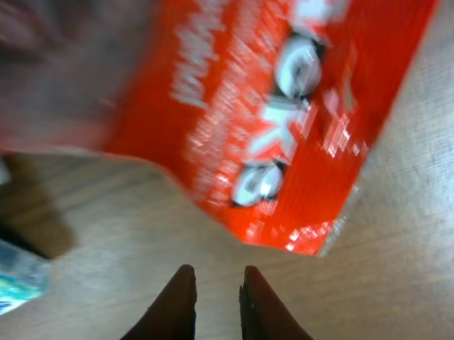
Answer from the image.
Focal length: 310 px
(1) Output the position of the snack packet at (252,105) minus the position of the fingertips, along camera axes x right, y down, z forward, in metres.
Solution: 0.010, -0.053, -0.009
